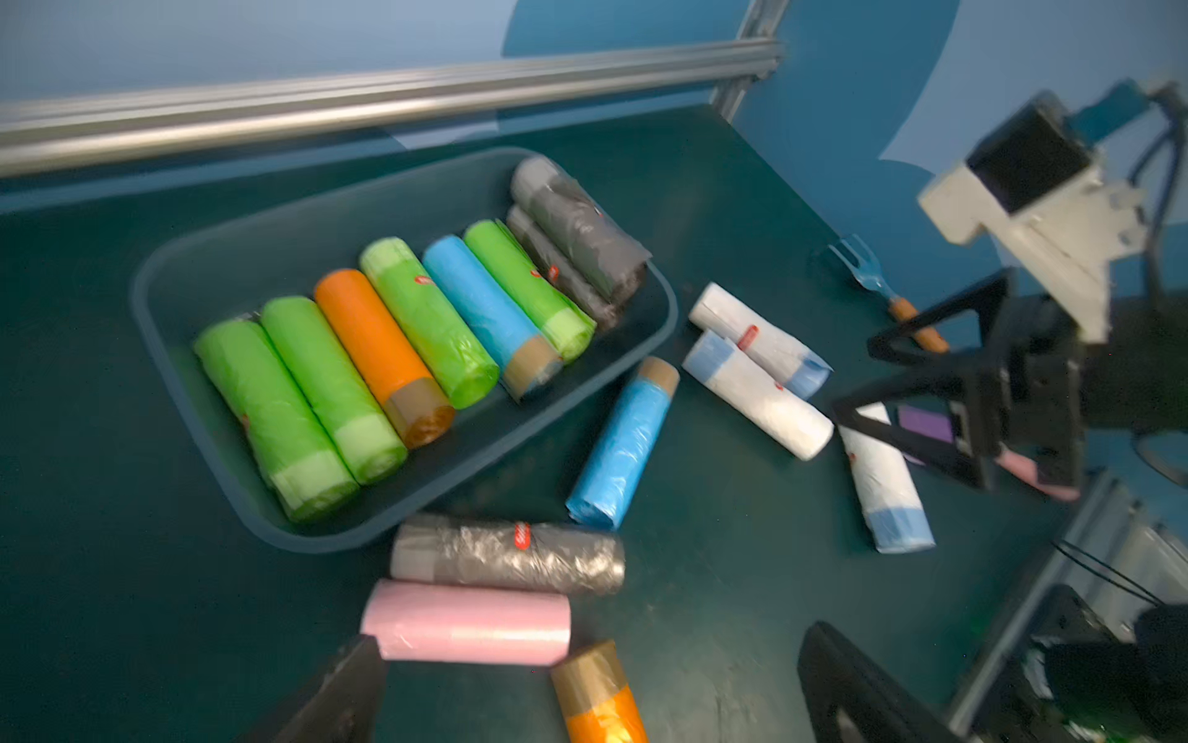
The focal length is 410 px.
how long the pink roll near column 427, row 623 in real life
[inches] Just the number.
4.9
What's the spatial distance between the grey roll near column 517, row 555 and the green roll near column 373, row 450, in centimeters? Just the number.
11.9
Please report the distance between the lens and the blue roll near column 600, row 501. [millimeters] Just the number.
304
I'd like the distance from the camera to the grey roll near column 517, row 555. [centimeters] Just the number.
27.3
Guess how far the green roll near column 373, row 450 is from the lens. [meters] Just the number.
0.284
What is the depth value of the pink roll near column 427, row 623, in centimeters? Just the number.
25.1
